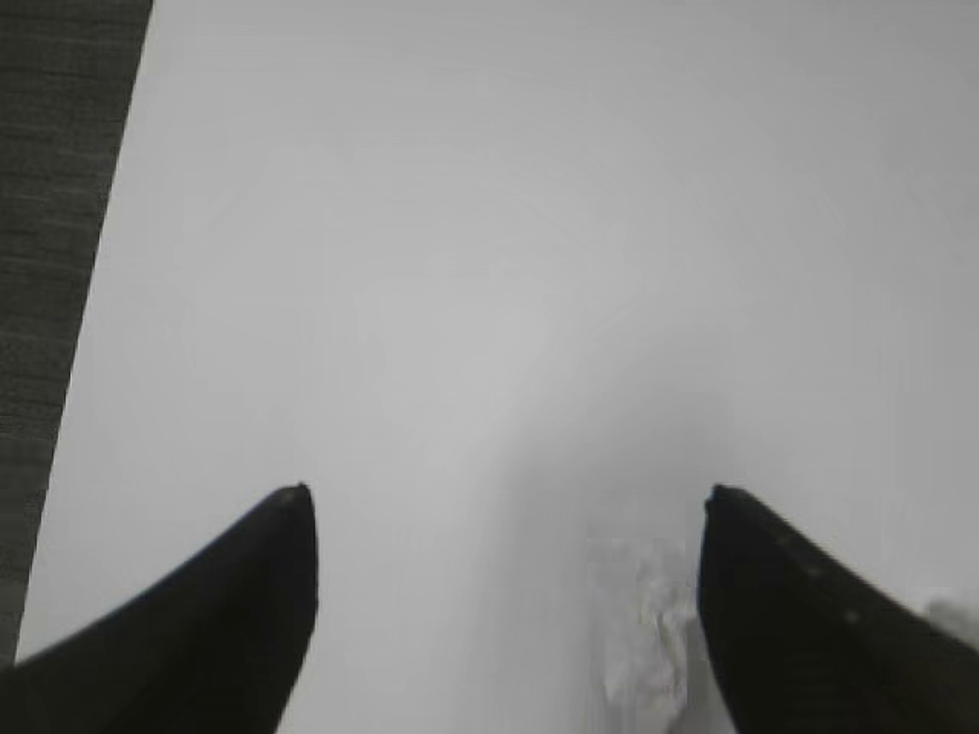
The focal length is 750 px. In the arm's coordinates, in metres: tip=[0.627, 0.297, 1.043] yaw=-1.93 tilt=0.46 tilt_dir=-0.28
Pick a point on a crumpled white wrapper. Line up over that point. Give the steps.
Crumpled white wrapper: pixel (643, 627)
Where the gripper would land: (518, 456)
Offset right in the picture ≈ 0.060 m
Offset up in the picture ≈ -0.079 m
Picture right, in the arm's axes = (cos(yaw), sin(yaw)) = (cos(-1.93), sin(-1.93)) = (-0.352, -0.936)
Picture up, in the arm's axes = (-sin(yaw), cos(yaw)) = (0.936, -0.352)
Move = offset right · picture right + offset up · picture up = 0.060 · (-0.352, -0.936) + (-0.079) · (0.936, -0.352) = (-0.095, -0.028) m
New position = tip + move = (0.627, 0.297) + (-0.095, -0.028) = (0.532, 0.269) m
Distance to move = √((-0.095)² + (-0.028)²) = 0.099 m
Lined up before moving (within 0.02 m)? 0.099 ≥ 0.02, so no
